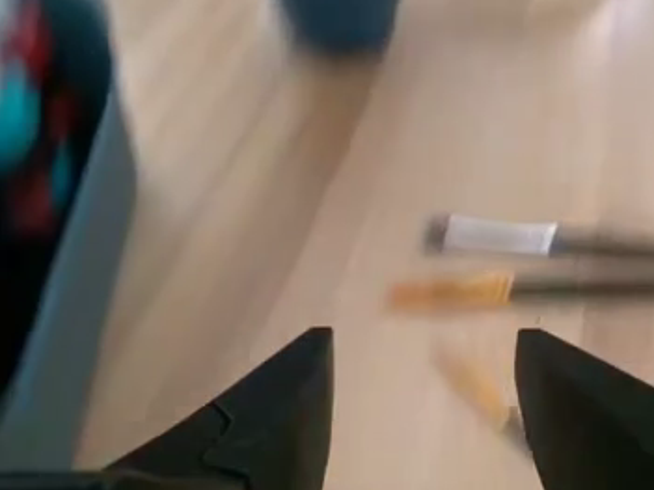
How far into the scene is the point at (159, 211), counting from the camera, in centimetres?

Maybe 25.9 centimetres.

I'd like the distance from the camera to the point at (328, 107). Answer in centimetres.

About 29.2 centimetres.

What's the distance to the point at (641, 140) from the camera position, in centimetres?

Looks like 25.9 centimetres.

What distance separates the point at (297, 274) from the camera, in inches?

About 9.1 inches from the camera.

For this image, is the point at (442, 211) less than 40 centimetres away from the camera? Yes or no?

Yes.

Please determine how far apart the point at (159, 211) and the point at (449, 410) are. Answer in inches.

Straight line: 5.7 inches.

